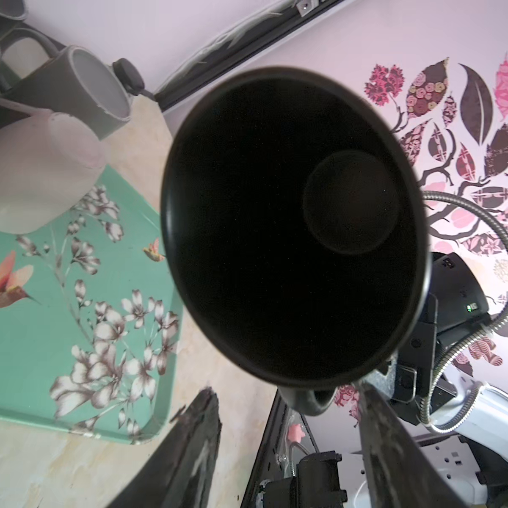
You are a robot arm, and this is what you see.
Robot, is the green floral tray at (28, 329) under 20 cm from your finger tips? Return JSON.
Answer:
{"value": false}
